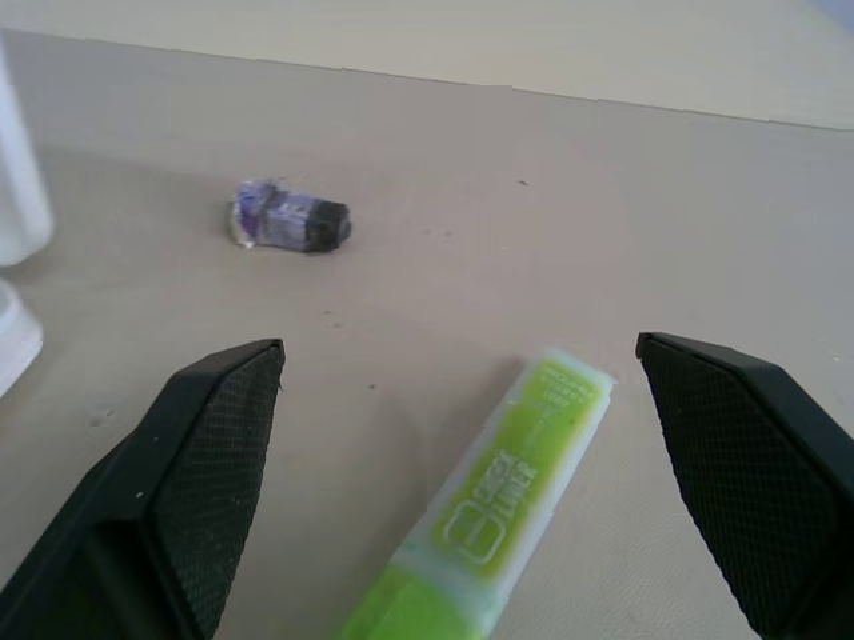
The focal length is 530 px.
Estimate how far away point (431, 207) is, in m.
0.220
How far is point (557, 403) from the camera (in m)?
0.139
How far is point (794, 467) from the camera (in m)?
0.062
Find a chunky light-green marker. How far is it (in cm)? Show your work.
Position in the image: (501, 519)
Edge pixels: (442, 487), (533, 550)
Apparent size = √((533 - 442)² + (550 - 487)²) = 111 px
Real size ≈ 2.4 cm
Depth = focal length · real size / apparent size = 530 · 2.4 / 111 = 11.5 cm
